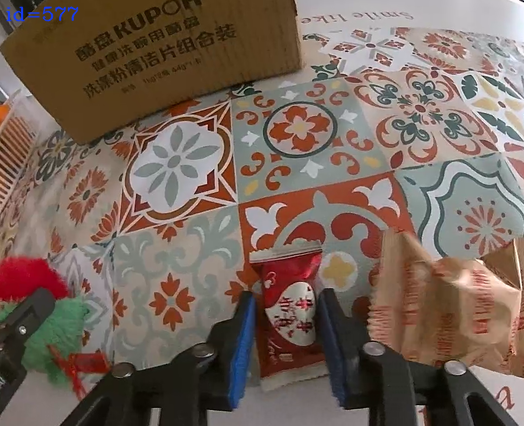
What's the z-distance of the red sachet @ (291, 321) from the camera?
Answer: about 105 millimetres
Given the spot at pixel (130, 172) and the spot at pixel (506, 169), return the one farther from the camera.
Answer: the spot at pixel (130, 172)
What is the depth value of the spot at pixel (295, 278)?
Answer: about 112 millimetres
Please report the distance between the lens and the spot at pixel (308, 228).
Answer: about 144 millimetres
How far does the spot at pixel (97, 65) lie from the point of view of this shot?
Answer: about 164 millimetres
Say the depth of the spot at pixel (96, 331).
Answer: about 144 millimetres
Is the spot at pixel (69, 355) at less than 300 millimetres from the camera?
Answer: yes
